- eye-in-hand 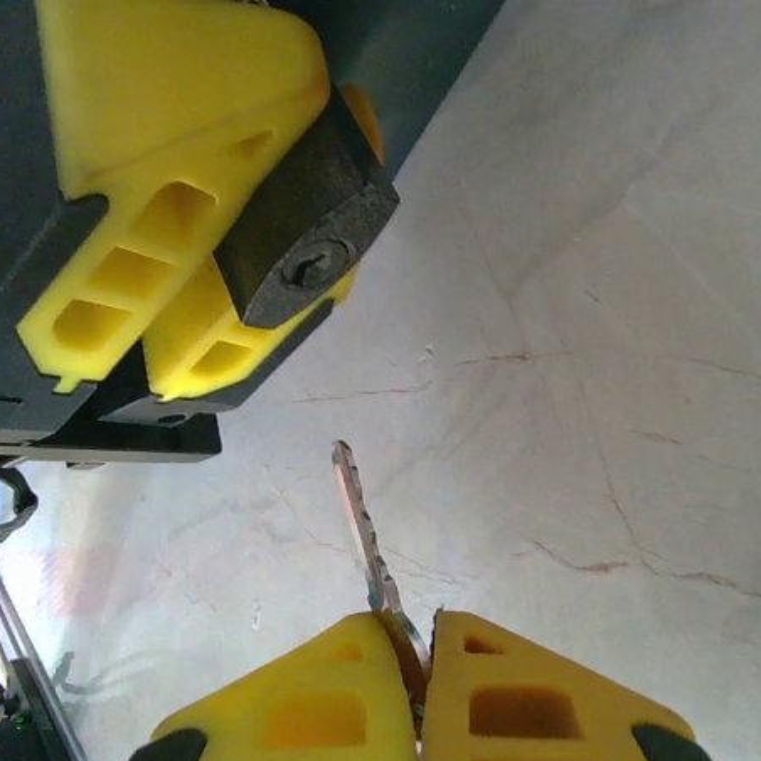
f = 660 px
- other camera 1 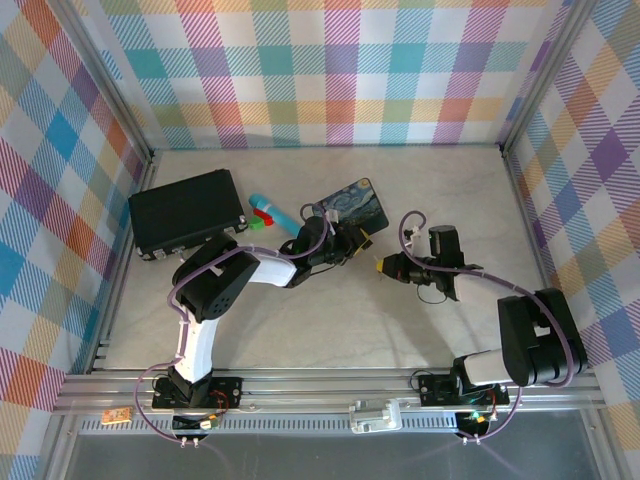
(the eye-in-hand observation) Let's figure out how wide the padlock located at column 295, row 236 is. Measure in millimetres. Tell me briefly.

It's about 19 mm across.

